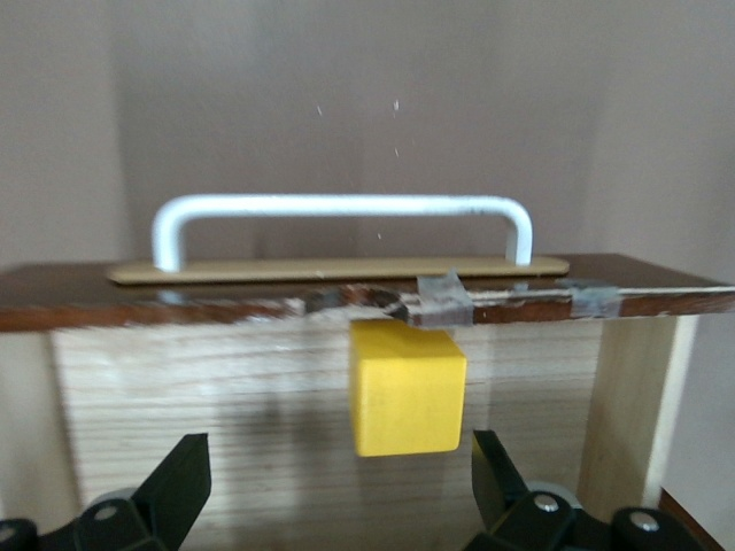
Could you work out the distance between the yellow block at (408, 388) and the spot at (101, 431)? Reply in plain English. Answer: The direct distance between the yellow block at (408, 388) and the spot at (101, 431) works out to 0.168 meters.
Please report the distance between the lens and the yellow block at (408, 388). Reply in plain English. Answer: The distance from the camera to the yellow block at (408, 388) is 0.188 meters.
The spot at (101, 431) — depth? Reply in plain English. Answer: The distance between the lens and the spot at (101, 431) is 0.232 meters.
